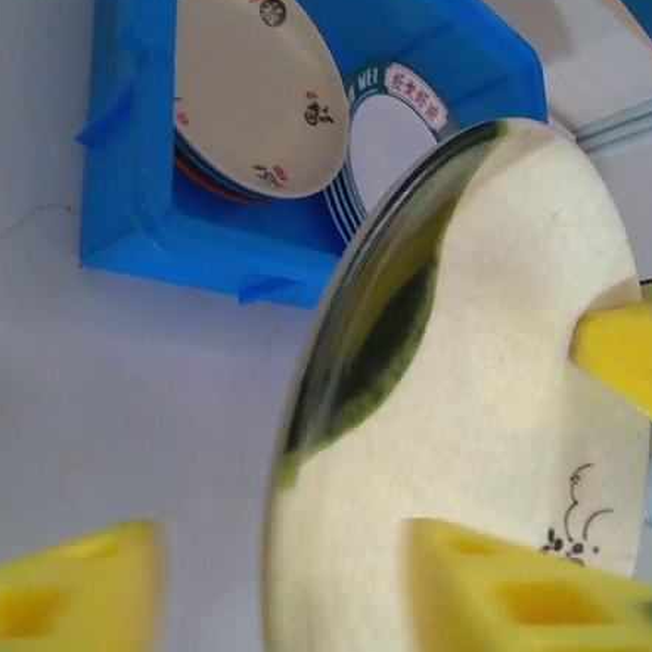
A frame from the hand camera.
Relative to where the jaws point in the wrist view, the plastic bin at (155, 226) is 0.015 meters up.
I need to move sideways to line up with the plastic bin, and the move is 0.045 meters left.
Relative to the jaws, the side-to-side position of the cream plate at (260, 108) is 0.011 meters left.
